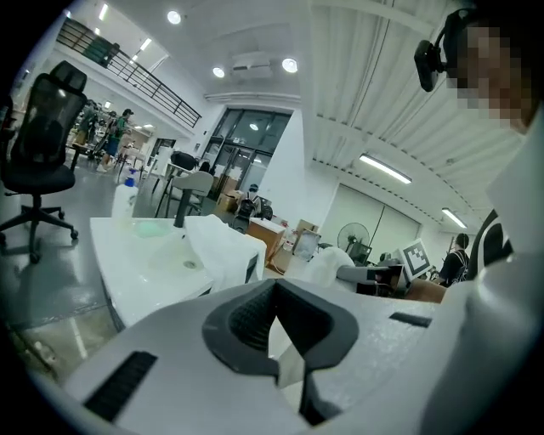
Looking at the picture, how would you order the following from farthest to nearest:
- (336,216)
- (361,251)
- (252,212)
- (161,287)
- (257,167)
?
(257,167) → (336,216) → (361,251) → (252,212) → (161,287)

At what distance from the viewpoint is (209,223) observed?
658 mm

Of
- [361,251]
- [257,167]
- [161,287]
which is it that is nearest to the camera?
[161,287]

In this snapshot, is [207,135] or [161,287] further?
[207,135]

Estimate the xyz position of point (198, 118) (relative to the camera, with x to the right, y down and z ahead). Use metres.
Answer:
(-3.880, -5.051, 5.223)

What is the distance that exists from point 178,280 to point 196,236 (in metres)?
0.27

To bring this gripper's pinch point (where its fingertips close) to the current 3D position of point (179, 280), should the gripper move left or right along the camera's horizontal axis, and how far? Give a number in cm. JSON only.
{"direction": "left", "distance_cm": 23.3}

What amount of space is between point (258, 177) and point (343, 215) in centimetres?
328.4

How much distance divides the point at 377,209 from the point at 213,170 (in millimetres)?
6509

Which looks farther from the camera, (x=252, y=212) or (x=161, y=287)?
(x=252, y=212)

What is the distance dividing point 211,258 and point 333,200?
4.15m

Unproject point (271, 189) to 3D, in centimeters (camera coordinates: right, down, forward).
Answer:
(-4.8, -88.3, 427.9)

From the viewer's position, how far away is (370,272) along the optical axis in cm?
19.4

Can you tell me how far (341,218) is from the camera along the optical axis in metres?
3.82

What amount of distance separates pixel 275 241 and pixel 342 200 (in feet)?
10.46

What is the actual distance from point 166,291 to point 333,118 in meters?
2.87

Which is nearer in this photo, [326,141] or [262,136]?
[326,141]

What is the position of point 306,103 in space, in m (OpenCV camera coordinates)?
(0.510, -1.713, 1.568)

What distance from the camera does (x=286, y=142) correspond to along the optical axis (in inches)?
165.73

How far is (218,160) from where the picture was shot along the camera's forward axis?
17.031 feet

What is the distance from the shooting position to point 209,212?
2.94 m

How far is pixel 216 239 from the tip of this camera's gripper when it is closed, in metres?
0.53

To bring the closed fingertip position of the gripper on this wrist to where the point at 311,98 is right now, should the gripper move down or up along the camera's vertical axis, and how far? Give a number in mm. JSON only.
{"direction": "up", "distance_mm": 1745}

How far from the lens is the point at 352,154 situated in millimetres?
2638

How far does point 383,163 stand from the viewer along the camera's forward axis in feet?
6.21

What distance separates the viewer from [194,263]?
0.35 m

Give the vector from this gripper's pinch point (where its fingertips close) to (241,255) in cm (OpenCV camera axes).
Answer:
(-13.6, 11.3, 40.1)
